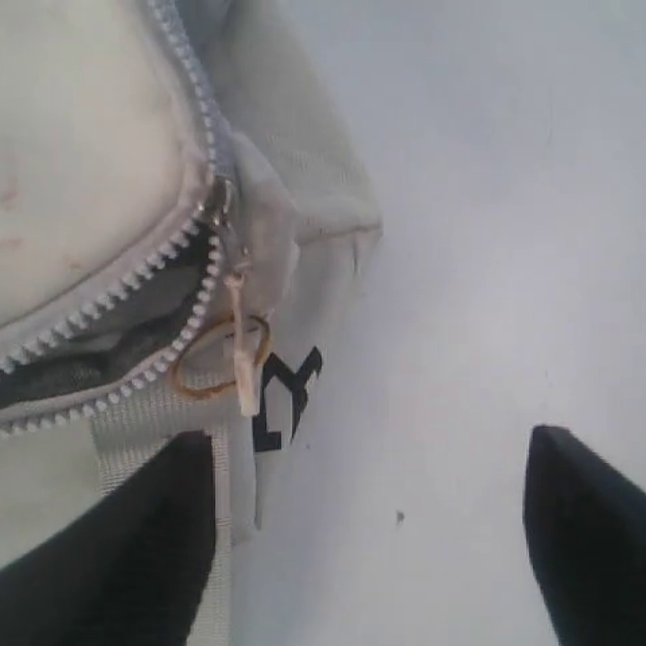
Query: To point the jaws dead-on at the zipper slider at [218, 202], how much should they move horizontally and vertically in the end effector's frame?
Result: 3.4 cm left; 3.7 cm up
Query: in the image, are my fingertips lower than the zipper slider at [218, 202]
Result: yes
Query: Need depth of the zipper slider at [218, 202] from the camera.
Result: ~15.4 cm
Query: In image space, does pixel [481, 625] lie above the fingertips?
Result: no
